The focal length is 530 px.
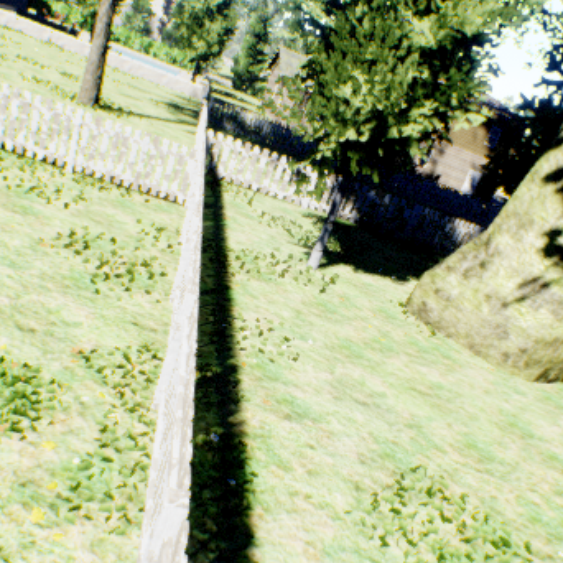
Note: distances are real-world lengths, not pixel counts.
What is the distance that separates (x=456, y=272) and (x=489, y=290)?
771 mm

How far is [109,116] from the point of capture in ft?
63.6

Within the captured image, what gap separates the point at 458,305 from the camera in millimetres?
10031

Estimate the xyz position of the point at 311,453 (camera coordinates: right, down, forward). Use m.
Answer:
(0.33, 1.80, 5.38)

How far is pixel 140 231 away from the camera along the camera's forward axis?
974cm

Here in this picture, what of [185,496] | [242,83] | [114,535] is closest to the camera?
[185,496]

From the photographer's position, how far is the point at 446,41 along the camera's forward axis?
8.93 m

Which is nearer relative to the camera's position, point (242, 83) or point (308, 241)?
point (308, 241)

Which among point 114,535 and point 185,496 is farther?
point 114,535

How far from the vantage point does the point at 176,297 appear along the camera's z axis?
7.03 metres

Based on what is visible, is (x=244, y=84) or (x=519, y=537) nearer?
(x=519, y=537)

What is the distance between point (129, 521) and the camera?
388 centimetres

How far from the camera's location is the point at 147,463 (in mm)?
4443

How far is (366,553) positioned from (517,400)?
17.2 ft

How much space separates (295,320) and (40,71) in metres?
20.2

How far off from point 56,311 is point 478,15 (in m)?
7.36

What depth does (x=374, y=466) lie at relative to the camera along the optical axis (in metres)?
5.51

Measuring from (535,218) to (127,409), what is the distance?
25.9ft

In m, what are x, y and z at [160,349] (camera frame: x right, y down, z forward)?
(-1.41, 0.83, 6.27)

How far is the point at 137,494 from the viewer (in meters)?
4.17

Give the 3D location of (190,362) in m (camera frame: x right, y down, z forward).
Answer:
(-0.65, 0.60, 3.84)

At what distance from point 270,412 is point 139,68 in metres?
36.0

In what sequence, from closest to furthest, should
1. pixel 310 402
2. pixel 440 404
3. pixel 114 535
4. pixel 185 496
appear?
pixel 185 496
pixel 114 535
pixel 310 402
pixel 440 404
